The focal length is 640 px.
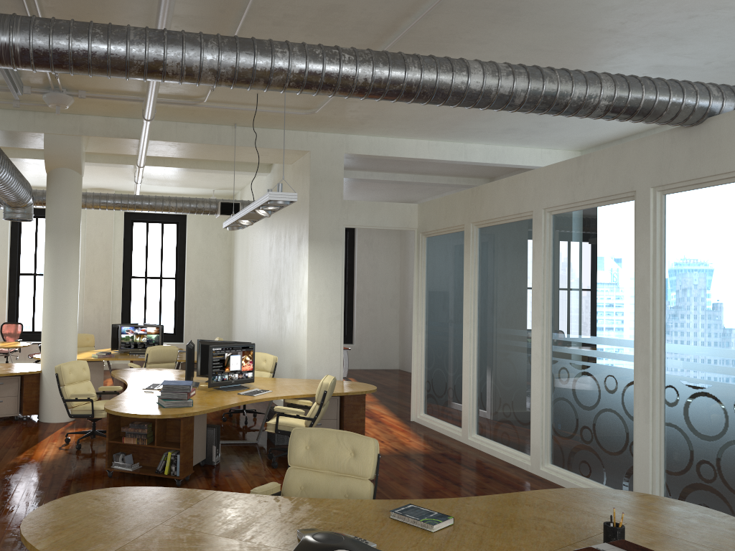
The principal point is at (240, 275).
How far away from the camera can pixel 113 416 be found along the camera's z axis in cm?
665

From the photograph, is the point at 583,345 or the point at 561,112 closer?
the point at 561,112

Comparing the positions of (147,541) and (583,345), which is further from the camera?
(583,345)

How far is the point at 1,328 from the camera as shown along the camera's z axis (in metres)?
14.7

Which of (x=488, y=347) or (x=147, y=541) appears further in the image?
(x=488, y=347)

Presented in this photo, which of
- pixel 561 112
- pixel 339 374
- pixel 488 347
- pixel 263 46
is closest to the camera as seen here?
pixel 263 46

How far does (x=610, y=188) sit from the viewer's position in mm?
6083

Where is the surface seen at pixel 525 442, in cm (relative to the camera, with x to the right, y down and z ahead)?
(330, 193, 736)

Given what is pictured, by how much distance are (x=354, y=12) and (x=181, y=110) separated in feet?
11.9

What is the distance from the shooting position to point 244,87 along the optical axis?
449cm

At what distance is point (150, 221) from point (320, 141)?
7.58m

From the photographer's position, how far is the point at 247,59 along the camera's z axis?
4.34m

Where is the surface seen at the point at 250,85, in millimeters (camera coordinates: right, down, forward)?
(73, -1331, 4445)

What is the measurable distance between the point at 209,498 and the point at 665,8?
550 centimetres

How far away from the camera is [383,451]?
7940 millimetres

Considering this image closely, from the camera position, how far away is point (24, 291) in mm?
21749

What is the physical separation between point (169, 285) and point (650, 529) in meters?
21.4

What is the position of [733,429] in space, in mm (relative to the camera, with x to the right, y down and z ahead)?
(3785, 1181, 4882)

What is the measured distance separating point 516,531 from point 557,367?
416 cm

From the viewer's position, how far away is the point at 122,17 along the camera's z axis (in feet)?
19.2

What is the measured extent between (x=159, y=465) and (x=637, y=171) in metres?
5.27

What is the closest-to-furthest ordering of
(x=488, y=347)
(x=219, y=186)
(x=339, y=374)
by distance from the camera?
(x=488, y=347)
(x=339, y=374)
(x=219, y=186)

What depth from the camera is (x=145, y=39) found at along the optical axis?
4.21 meters
